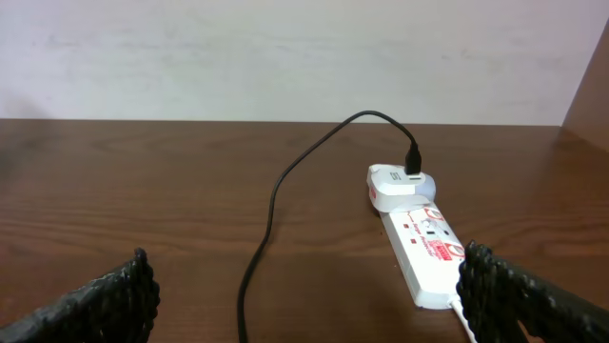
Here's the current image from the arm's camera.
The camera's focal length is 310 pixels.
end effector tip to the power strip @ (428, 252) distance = 9.5 inches
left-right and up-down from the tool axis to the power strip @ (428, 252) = right: 4.8 inches / down: 4.9 inches
